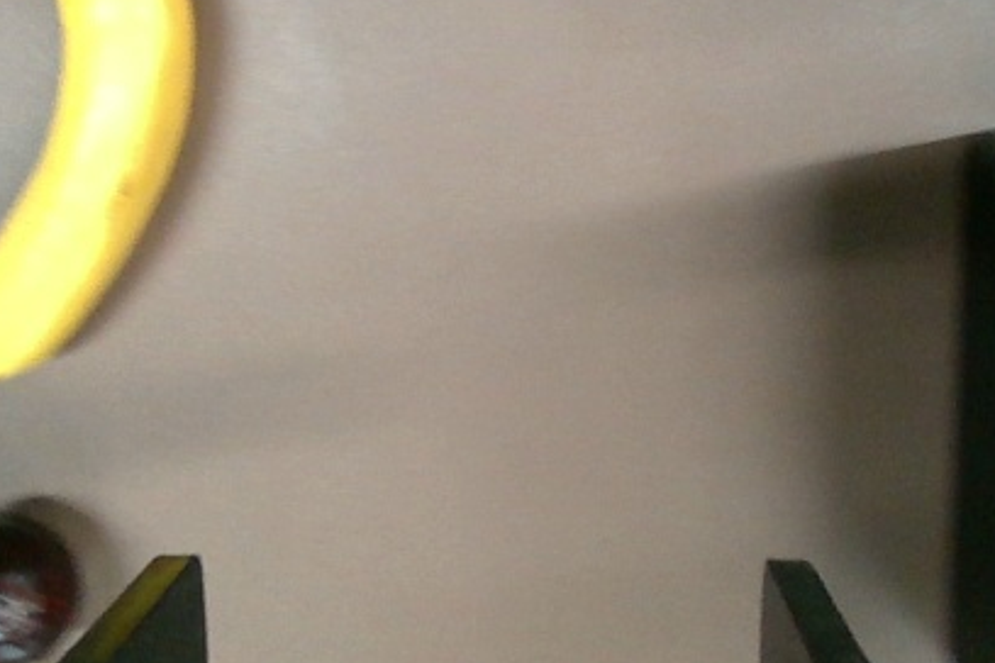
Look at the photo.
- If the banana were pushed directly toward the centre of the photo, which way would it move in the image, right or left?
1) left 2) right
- 2) right
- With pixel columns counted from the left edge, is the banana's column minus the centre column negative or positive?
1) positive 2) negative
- 2) negative
